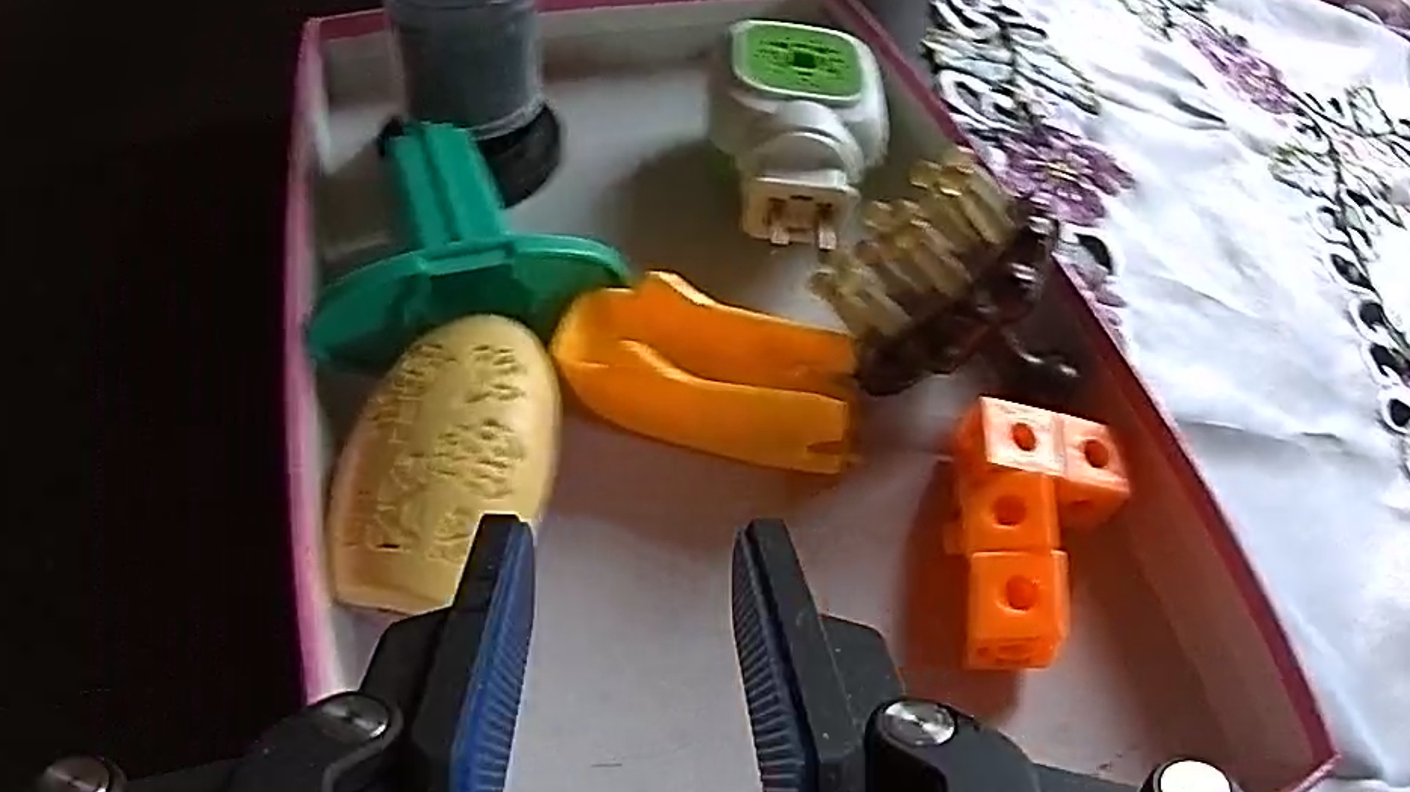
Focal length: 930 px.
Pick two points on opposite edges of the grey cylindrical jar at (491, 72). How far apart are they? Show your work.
Real span ≈ 4.0 cm
Opposite edges: (403, 83), (542, 66)
Span in the image = √((542 − 403)² + (83 − 66)²) = 140 px
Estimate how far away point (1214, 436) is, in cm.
23.4
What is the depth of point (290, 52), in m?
0.337
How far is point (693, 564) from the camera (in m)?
0.198
